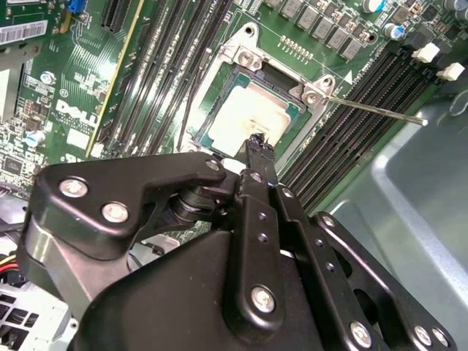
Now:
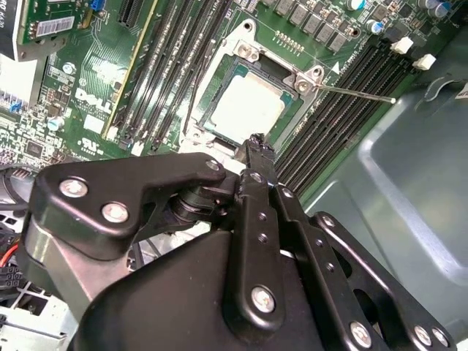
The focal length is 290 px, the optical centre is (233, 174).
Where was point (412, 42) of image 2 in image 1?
[438, 49]
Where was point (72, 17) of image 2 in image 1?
[45, 21]
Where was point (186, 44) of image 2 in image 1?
[180, 51]
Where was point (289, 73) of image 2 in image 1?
[296, 83]
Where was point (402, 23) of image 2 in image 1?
[426, 27]
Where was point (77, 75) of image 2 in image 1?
[57, 85]
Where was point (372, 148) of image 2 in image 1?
[387, 165]
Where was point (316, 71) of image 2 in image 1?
[326, 81]
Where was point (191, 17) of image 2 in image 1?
[185, 20]
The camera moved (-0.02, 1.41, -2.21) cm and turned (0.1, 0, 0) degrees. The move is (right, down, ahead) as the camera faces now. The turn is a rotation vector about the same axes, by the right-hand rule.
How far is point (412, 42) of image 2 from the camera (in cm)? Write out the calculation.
In image 1: (438, 49)
Lens distortion: small
Corrected for the turn = (438, 49) rotated by (-0.1, 0, 0) degrees = (438, 50)
Parallax in x = 438 - 412 = 26 px
Pixels from centre = 438 - 233 = 205 px
Depth = (focal length * move right - pixels from centre * move ahead) / parallax = (290 * (-0.02) - 205 * (-2.21)) / 26 = (-5.8 - (-453.05)) / 26 = 447.25 / 26 = 17.2 cm
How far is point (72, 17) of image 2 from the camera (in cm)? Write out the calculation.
In image 1: (45, 21)
Lens distortion: small
Corrected for the turn = (45, 21) rotated by (-0.1, 0, 0) degrees = (45, 22)
Parallax in x = 45 - 72 = -27 px
Pixels from centre = 45 - 233 = -188 px
Depth = (focal length * move right - pixels from centre * move ahead) / parallax = (290 * (-0.02) - (-188) * (-2.21)) / (-27) = (-5.8 - 415.48) / (-27) = -421.28 / (-27) = 15.6 cm
